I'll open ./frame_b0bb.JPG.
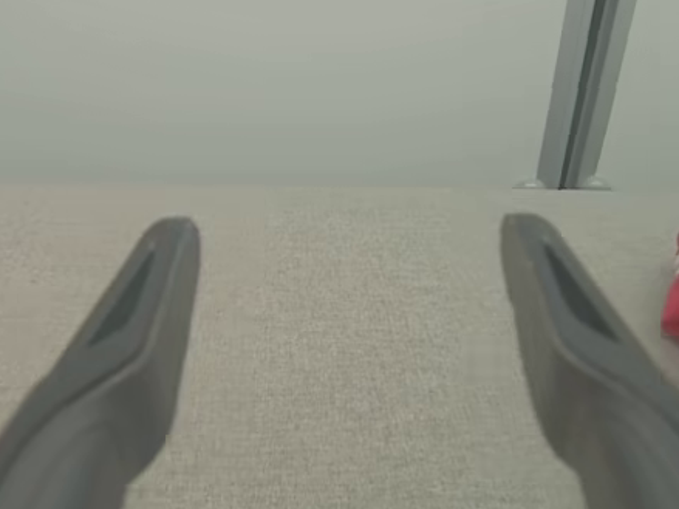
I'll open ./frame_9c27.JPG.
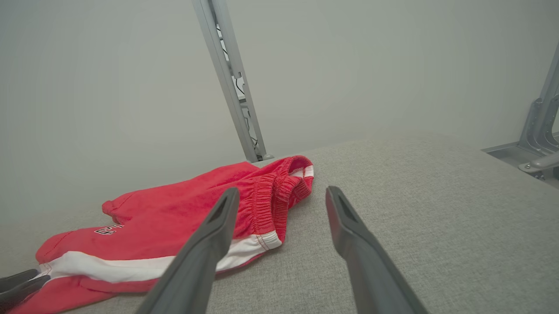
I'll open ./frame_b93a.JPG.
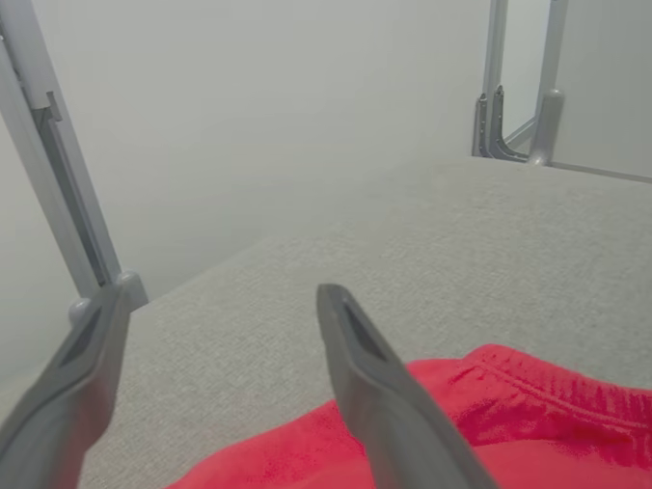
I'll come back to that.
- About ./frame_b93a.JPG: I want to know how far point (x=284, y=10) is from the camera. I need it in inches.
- 27.6 inches
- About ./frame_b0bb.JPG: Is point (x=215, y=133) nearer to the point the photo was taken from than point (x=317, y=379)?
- no
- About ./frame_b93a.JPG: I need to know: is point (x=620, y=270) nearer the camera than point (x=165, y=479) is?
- no
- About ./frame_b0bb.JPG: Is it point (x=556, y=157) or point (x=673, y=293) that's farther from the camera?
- point (x=556, y=157)
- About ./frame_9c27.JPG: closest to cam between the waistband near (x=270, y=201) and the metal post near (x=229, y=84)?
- the waistband
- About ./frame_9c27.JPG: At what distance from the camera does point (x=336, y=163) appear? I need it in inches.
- 13.0 inches
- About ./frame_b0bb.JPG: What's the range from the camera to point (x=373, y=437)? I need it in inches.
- 11.1 inches
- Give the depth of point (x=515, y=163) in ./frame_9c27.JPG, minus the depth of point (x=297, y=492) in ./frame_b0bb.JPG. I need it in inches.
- 18.6 inches
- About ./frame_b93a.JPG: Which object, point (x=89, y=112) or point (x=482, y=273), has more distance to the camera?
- point (x=89, y=112)
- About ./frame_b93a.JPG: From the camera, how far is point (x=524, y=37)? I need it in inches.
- 46.3 inches
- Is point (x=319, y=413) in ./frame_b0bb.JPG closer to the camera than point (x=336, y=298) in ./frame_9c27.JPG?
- no
